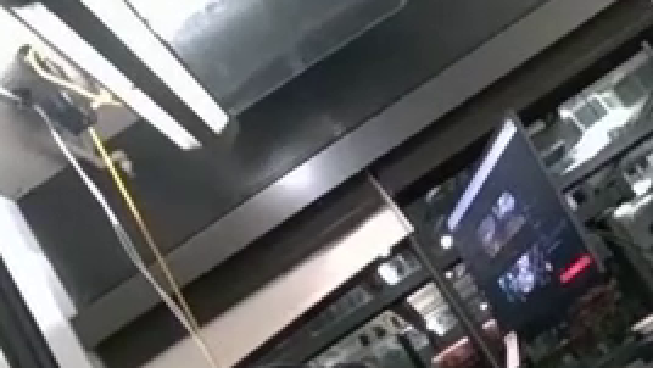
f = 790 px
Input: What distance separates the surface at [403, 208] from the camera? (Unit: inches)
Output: 150.1 in
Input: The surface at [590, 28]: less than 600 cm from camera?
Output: Yep
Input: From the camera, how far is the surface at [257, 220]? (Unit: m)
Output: 3.736 m
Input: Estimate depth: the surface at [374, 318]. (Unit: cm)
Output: 378.0 cm
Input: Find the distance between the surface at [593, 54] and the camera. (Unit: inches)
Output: 144.5 in
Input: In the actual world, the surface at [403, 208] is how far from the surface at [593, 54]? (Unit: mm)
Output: 1126 mm
